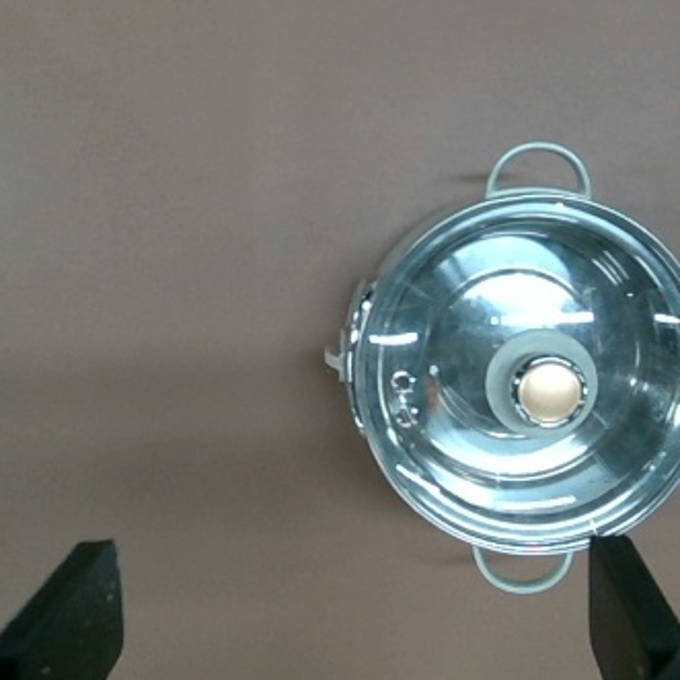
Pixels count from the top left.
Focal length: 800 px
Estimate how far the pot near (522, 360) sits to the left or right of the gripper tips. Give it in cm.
right by 8.4
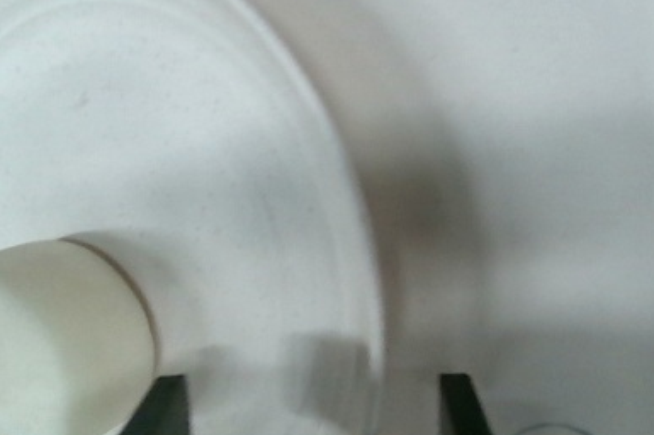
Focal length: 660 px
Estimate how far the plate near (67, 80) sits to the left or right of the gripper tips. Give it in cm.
left by 7.6
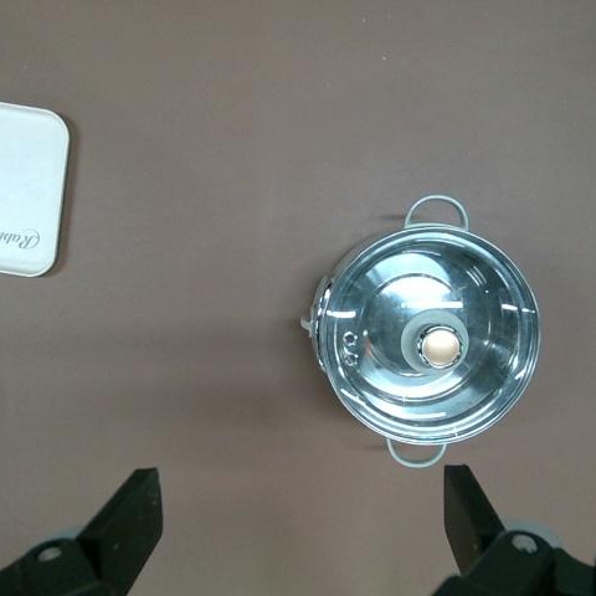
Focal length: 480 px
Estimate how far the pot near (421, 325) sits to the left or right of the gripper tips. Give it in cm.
right by 10.2
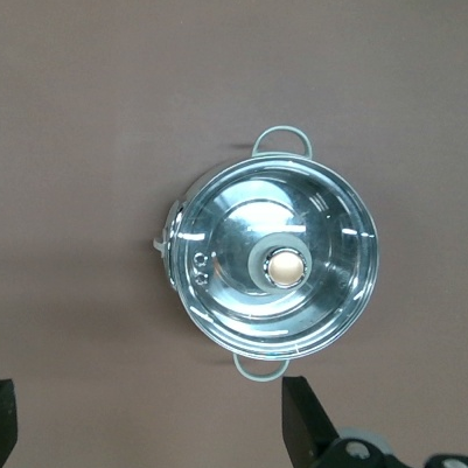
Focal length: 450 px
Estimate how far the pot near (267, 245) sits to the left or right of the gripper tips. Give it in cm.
right by 11.0
